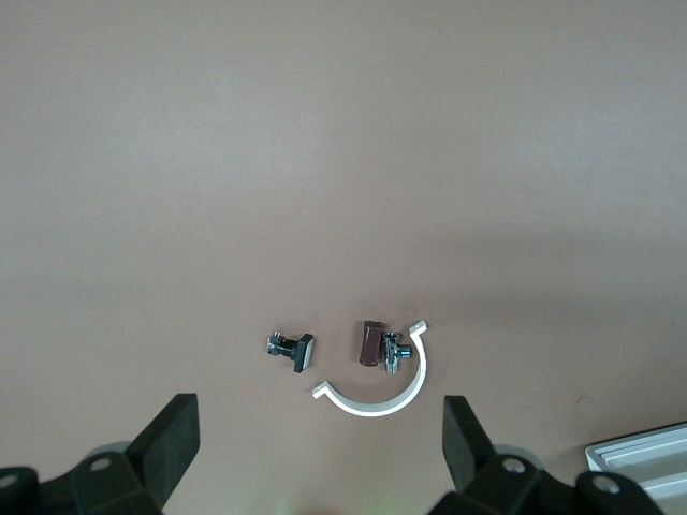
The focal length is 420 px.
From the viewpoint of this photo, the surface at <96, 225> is 60.6 cm away.
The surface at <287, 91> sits 56.1 cm from the camera.
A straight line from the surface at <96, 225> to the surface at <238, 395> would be 33.1 cm long.
